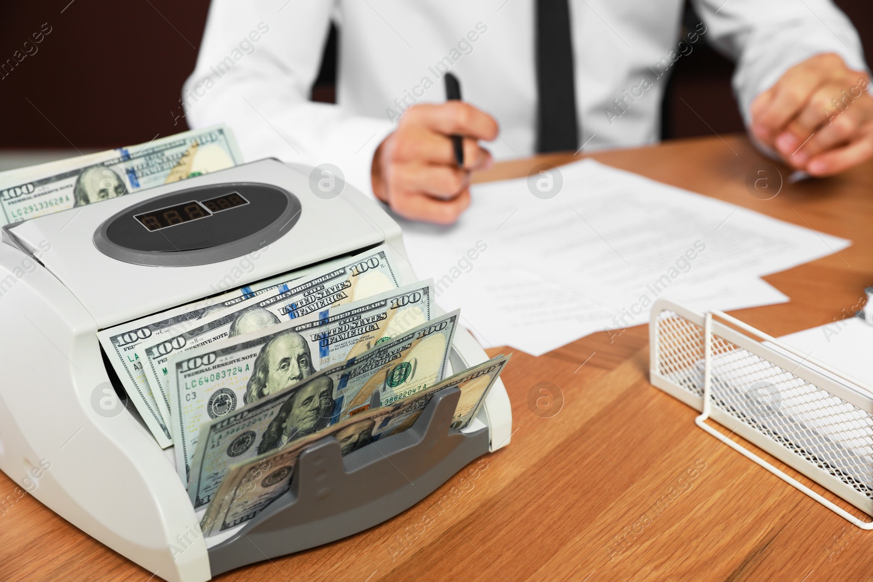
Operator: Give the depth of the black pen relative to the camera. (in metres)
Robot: 0.698 m
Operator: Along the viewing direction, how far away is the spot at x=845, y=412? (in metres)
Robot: 0.437 m
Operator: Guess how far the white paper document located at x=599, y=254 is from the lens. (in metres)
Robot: 0.683 m
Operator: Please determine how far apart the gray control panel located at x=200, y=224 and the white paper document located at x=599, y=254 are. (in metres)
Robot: 0.320 m
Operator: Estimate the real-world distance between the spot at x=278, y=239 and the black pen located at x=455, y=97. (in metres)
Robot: 0.286 m
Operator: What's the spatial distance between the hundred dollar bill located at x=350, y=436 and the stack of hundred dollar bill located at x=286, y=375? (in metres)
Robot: 0.041 m
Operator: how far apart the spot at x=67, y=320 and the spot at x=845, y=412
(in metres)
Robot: 0.346 m
